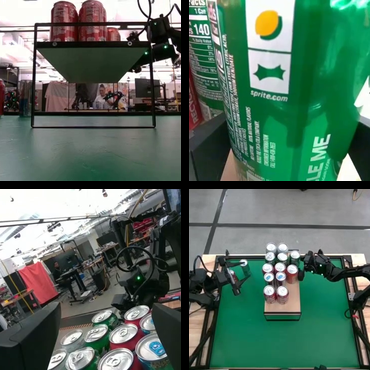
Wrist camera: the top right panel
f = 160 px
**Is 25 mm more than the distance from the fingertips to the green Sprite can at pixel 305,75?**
No

